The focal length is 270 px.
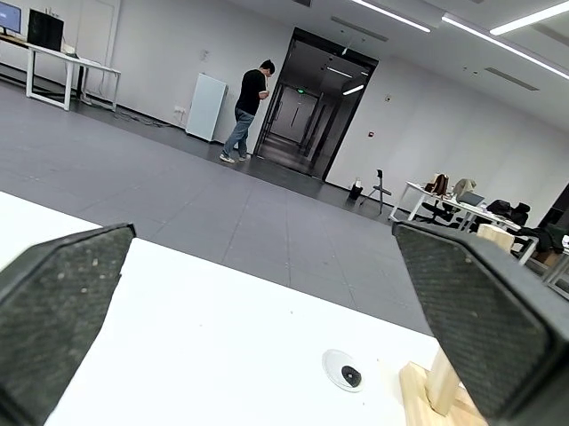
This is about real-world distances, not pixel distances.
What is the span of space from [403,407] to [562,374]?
345mm

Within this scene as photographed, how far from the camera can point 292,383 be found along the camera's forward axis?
0.29m

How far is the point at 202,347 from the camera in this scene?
0.30 m

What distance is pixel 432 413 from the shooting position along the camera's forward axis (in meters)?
0.31

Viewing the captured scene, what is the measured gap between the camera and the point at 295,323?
383 millimetres

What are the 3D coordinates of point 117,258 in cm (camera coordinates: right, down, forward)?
(-5.2, 1.2, 8.7)

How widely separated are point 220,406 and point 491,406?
9.78 inches

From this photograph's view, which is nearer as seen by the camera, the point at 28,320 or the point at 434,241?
the point at 28,320

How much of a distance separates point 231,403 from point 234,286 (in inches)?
6.75

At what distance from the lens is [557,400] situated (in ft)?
0.18

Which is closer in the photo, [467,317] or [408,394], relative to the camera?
[467,317]

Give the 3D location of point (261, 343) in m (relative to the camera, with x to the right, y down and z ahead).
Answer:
(-0.020, 0.151, 0.330)

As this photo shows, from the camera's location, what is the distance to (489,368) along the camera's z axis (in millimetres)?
63

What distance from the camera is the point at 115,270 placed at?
87mm

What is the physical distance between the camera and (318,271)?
6.544ft

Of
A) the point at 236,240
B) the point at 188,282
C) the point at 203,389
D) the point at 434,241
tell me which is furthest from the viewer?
the point at 236,240

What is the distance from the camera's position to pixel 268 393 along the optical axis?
0.28 metres

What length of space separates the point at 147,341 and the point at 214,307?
92mm

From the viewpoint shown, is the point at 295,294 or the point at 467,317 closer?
the point at 467,317

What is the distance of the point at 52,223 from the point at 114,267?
1.395ft

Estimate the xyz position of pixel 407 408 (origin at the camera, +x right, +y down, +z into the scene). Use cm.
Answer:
(15.3, 22.2, 31.8)

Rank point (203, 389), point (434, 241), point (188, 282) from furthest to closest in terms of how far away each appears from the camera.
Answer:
1. point (188, 282)
2. point (203, 389)
3. point (434, 241)

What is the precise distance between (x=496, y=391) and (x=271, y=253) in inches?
76.50
